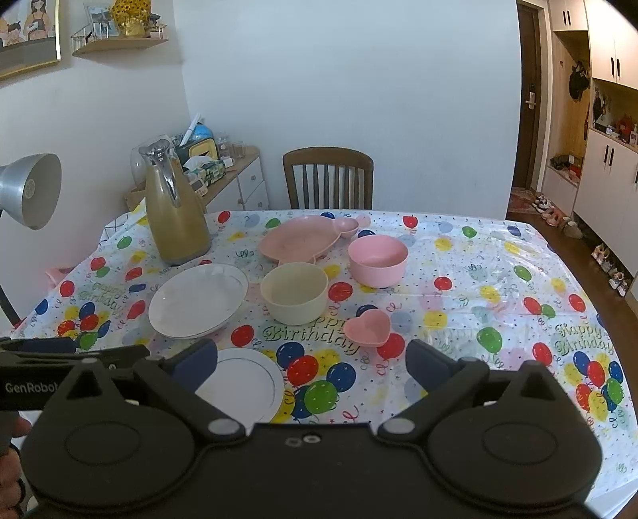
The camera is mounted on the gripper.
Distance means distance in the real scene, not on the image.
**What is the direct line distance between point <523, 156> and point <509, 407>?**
3495 millimeters

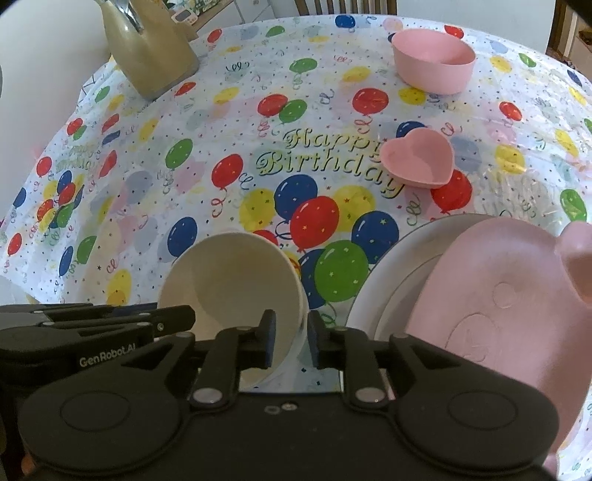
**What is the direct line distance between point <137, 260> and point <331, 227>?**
227 millimeters

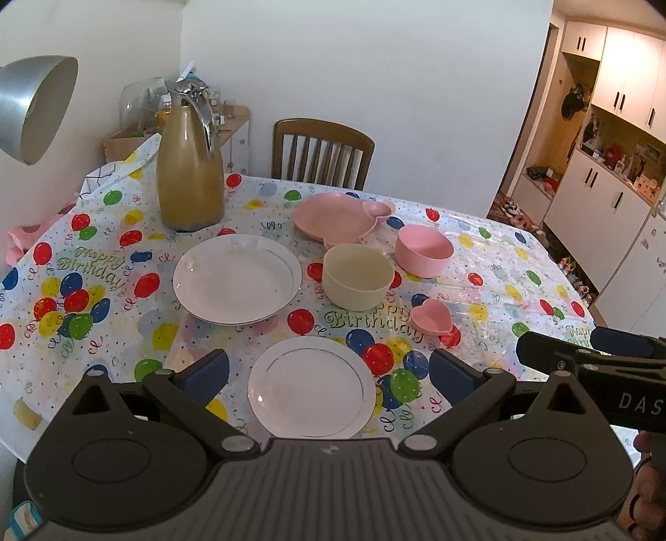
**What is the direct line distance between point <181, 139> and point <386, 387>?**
519 millimeters

